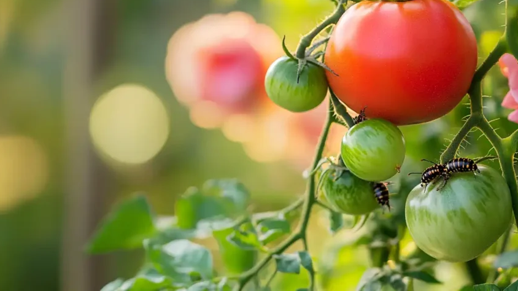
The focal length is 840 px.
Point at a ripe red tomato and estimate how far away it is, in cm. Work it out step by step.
Pixel: (402, 58)
Edges: (326, 63), (477, 54)
Size in the image = √((477 - 326)² + (63 - 54)²) = 151 px
True size ≈ 7.5 cm
Distance from the camera = focal length · true size / size in the image = 840 · 7.5 / 151 = 41.7 cm
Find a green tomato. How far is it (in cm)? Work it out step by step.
Pixel: (459, 214)
Edges: (410, 234), (509, 195)
Size in the image = √((509 - 410)² + (234 - 195)²) = 106 px
True size ≈ 5.0 cm
Distance from the camera = focal length · true size / size in the image = 840 · 5.0 / 106 = 39.6 cm
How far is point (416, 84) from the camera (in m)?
0.415
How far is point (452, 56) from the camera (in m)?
0.412
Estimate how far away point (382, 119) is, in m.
0.426
